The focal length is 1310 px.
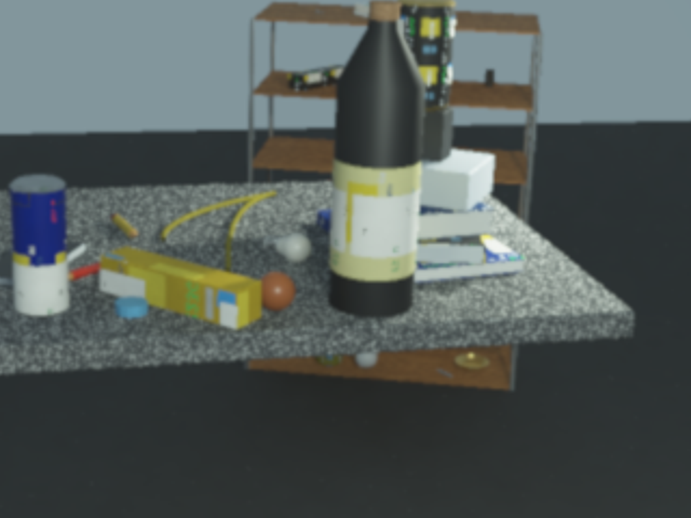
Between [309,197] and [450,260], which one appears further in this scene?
[309,197]

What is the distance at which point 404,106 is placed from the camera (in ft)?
4.129

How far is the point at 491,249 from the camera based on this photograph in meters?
1.498

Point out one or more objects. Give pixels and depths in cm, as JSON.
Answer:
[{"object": "bottle", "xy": [376, 171], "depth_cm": 127.2}, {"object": "box", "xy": [182, 285], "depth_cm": 130.0}, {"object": "can", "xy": [39, 244], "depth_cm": 125.7}]

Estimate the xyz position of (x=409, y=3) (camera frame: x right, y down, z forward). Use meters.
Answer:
(0.070, -0.280, 1.430)

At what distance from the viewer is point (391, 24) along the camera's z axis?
4.124 feet

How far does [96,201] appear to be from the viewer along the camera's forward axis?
5.486 feet

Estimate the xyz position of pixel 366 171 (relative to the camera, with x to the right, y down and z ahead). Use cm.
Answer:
(2.0, -8.5, 127.4)

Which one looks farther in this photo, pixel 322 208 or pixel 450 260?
pixel 322 208

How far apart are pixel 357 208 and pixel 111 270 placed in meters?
0.268

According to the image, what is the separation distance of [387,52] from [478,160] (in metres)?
0.281

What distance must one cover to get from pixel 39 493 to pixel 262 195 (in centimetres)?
132.0

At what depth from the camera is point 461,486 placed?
9.407 feet

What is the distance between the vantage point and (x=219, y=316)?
1.284 meters

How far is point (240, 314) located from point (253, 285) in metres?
0.031

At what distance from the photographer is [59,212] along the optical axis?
1.260m

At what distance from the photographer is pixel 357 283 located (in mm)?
1313
